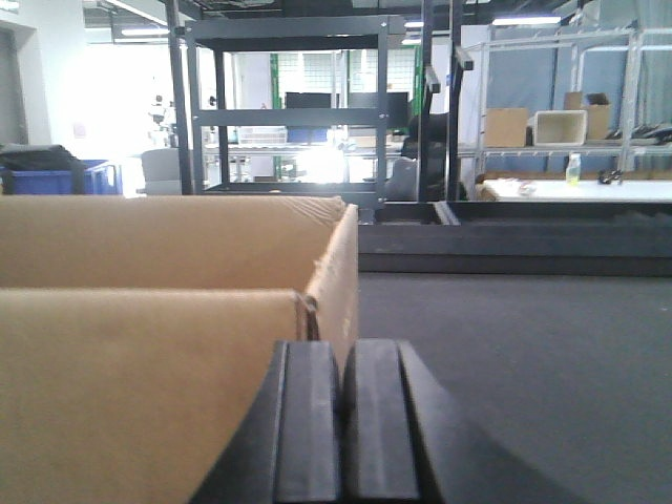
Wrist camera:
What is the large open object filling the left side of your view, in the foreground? An open cardboard box
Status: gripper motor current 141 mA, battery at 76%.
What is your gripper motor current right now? My gripper motor current is 141 mA.
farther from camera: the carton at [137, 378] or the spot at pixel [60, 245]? The spot at pixel [60, 245]
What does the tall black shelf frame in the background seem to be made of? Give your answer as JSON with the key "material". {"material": "metal"}
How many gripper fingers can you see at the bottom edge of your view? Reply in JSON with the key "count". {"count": 2}
